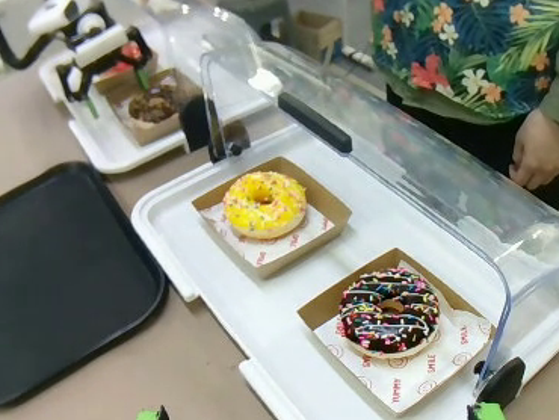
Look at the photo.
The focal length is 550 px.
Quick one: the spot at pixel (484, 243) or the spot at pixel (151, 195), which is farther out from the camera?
The spot at pixel (151, 195)
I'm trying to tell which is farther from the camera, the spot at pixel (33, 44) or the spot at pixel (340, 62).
The spot at pixel (340, 62)
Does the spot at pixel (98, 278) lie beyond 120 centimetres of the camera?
No
